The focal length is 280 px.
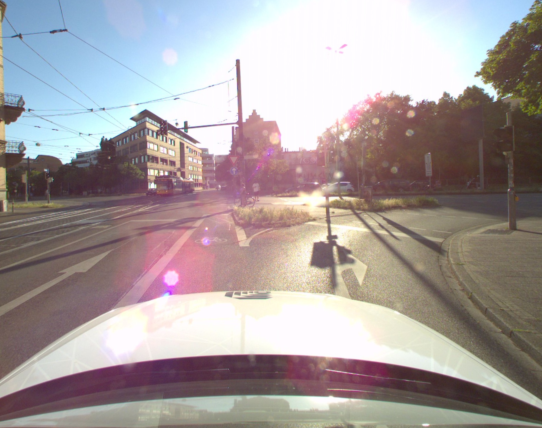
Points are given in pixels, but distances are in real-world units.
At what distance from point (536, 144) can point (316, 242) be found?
43499 mm

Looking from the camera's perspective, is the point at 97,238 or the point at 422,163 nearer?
the point at 97,238

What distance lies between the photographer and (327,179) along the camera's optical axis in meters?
55.1

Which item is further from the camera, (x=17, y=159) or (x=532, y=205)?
(x=17, y=159)

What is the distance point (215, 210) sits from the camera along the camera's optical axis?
1664 centimetres

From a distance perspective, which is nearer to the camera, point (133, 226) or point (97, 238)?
point (97, 238)

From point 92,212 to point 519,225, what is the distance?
785 inches

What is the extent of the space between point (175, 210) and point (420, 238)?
524 inches

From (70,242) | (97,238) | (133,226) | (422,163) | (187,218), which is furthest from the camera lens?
(422,163)

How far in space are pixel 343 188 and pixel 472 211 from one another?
65.2 ft

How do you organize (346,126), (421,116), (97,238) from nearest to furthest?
(97,238)
(421,116)
(346,126)

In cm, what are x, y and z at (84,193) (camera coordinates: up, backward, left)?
(532, -6961, 4941)

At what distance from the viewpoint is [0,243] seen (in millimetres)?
6967

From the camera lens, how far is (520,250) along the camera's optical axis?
5968mm

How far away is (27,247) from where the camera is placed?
633 centimetres

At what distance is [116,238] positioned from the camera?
7.67 metres

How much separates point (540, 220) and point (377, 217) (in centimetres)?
509

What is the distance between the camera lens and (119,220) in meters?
12.0

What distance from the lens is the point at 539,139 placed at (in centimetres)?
3693

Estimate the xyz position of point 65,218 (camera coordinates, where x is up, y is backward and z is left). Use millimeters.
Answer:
(-249, -12745, 9905)

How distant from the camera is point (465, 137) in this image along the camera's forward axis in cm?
2664

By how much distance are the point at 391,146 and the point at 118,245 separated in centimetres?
5815

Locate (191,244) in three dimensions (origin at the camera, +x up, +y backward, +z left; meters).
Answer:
(-0.74, -7.05, 2.04)
